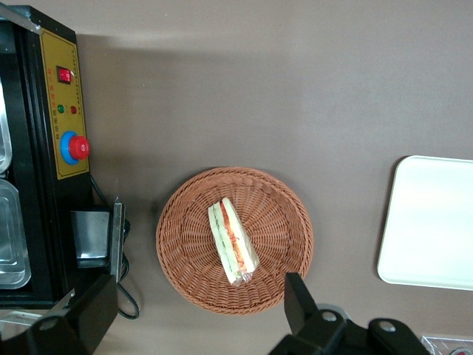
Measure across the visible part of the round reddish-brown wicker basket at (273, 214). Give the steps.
True size ≈ 29.1 cm
Opposite edges: (182, 295), (285, 185)
Apparent size = √((285 − 182)² + (295 − 185)²) = 151 px
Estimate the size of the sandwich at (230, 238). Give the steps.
True size ≈ 15.3 cm
Opposite edges: (216, 202), (248, 281)
Apparent size = √((248 − 216)² + (281 − 202)²) = 85 px
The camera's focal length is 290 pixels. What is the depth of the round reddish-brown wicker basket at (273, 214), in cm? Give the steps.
Depth = focal length × true size / apparent size = 290 × 29.1 / 151 = 55.9 cm
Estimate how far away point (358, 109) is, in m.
0.535
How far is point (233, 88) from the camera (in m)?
0.534
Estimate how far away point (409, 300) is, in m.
0.605
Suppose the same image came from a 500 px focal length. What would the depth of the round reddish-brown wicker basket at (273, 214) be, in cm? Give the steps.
Depth = focal length × true size / apparent size = 500 × 29.1 / 151 = 96.4 cm
